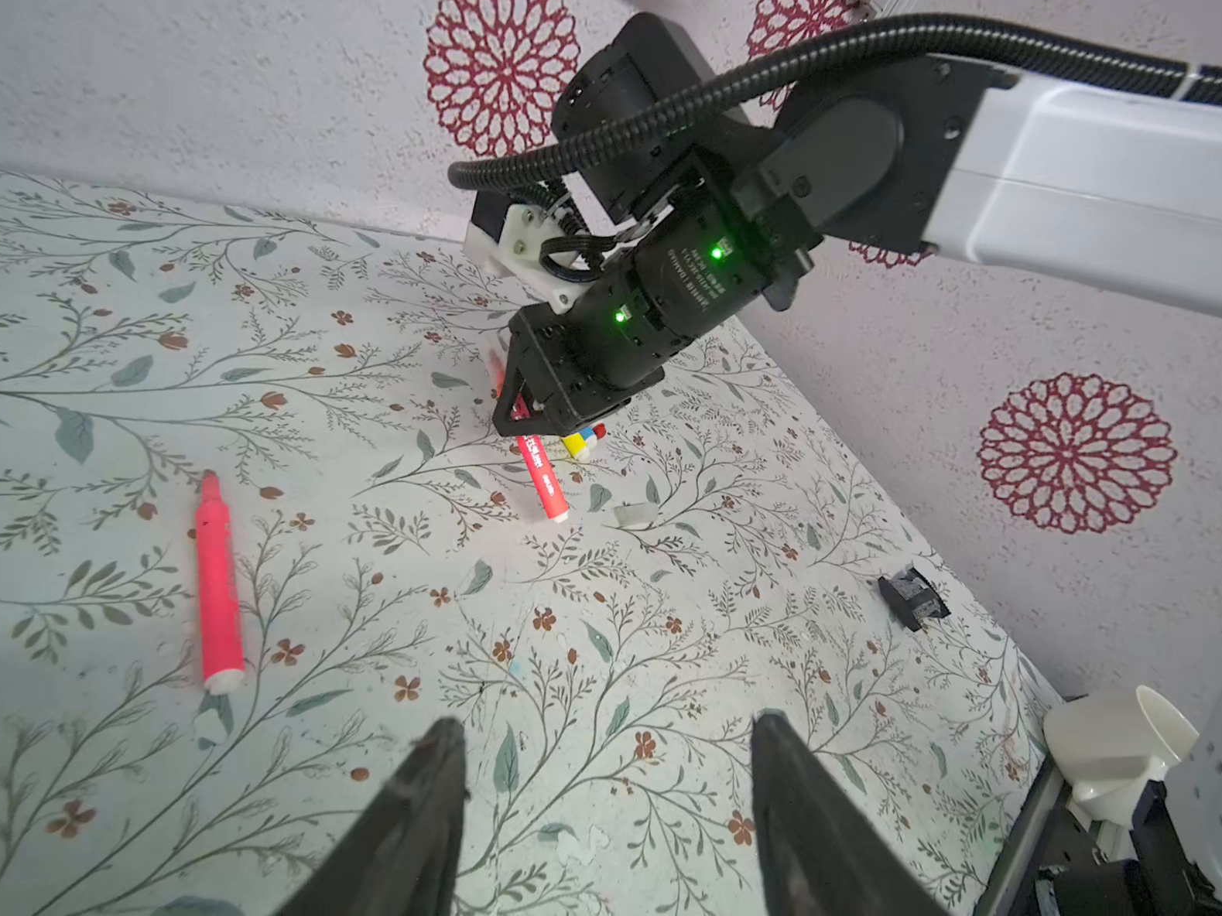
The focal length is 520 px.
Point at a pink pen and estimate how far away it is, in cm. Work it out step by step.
Pixel: (211, 521)
Edges: (210, 470), (225, 692)
Apparent size = sqrt((225 - 210)^2 + (692 - 470)^2) = 223 px
True size ≈ 12.1 cm
Depth = focal length * true size / apparent size = 520 * 12.1 / 223 = 28.2 cm
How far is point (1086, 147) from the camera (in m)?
0.174
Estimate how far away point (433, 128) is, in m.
0.552
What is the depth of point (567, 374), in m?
0.282
